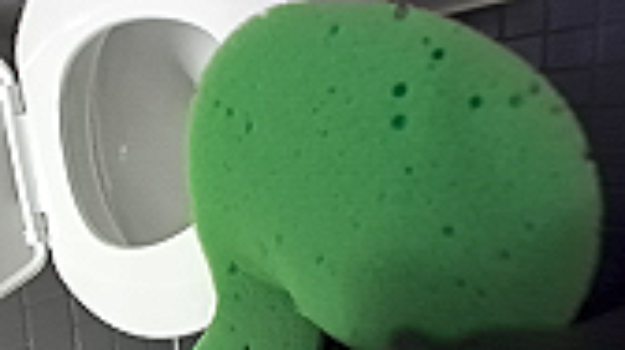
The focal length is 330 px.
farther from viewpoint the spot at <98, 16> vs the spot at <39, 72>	The spot at <39, 72>
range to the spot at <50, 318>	69.7 cm
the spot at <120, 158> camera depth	45.1 cm
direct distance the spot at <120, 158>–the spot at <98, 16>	20.4 cm
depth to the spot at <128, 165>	45.5 cm
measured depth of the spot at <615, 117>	40.2 cm
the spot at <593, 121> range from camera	41.5 cm
